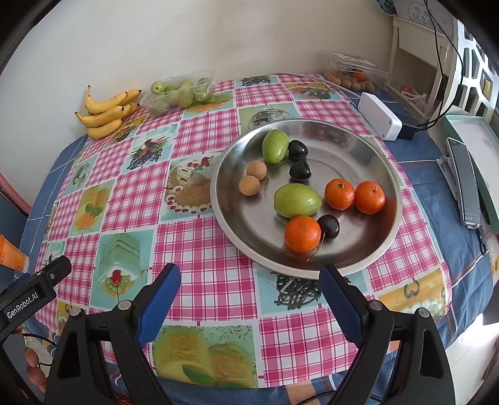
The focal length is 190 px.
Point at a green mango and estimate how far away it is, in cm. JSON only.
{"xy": [295, 198], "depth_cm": 19.1}
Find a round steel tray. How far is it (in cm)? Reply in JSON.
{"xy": [250, 221], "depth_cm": 21.9}
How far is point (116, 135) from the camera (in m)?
0.402
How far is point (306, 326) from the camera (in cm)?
15.1
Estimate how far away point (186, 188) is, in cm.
26.2
